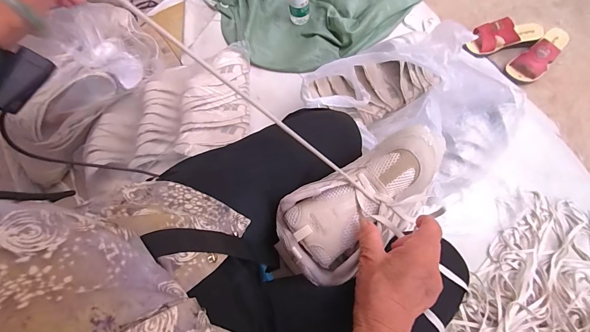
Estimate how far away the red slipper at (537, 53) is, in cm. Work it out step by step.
Edge pixels: (512, 79), (568, 34)
Physical size parallel to the image plane ≈ 20.8 cm
Apparent size = √((568 − 512)² + (79 − 34)²) = 72 px
Focal length ≈ 310 px
Distance from the camera = focal length × physical size ÷ apparent size = 310 × 20.8 ÷ 72 = 89.6 cm
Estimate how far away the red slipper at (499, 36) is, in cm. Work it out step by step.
Edge pixels: (464, 48), (542, 26)
Physical size parallel to the image plane ≈ 24.1 cm
Apparent size = √((542 − 464)² + (48 − 26)²) = 81 px
Distance from the camera = focal length × physical size ÷ apparent size = 310 × 24.1 ÷ 81 = 92.2 cm
